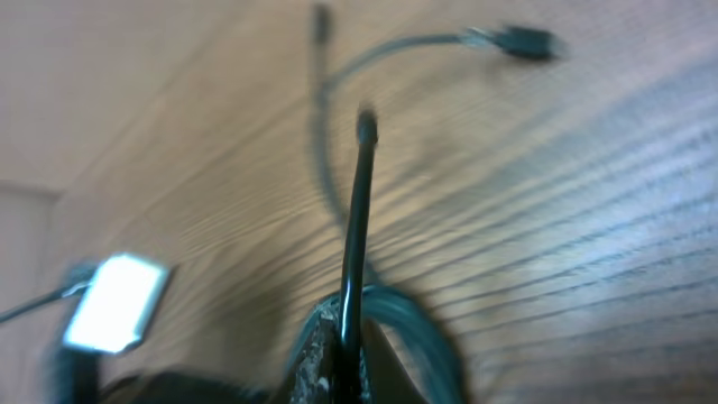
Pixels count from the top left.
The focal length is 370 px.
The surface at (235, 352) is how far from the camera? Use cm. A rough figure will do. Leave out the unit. 27
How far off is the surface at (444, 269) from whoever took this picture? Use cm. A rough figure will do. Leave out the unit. 17
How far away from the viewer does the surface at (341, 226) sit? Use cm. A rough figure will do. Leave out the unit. 22
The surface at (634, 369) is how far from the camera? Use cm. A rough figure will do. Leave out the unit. 12
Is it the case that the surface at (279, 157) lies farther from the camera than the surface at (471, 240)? yes
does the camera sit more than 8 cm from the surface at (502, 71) yes
